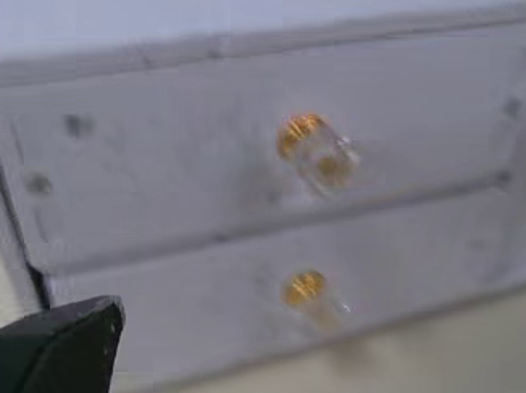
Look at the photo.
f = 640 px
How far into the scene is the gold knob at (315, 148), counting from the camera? 17.2 cm
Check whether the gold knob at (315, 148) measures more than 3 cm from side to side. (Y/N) N
